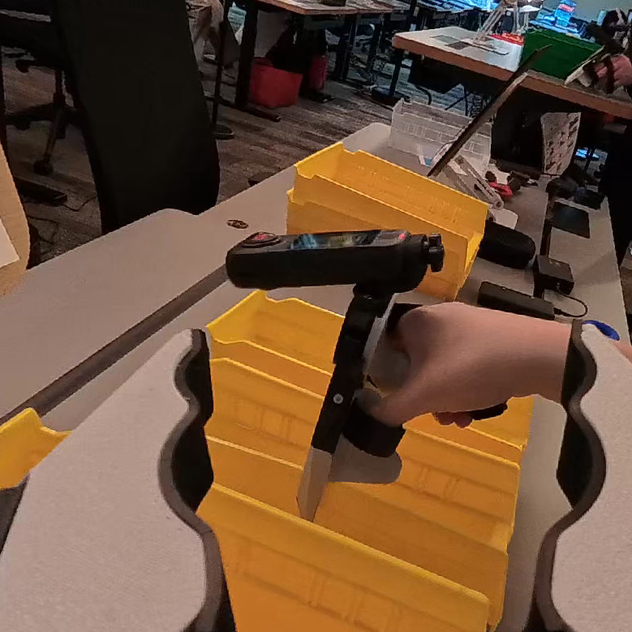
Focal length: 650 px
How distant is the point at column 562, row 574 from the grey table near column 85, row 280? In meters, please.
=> 0.794 m.
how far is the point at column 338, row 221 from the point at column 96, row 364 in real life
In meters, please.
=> 0.465 m.
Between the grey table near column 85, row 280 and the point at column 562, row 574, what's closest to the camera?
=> The point at column 562, row 574.
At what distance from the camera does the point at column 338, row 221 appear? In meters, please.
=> 1.009 m.
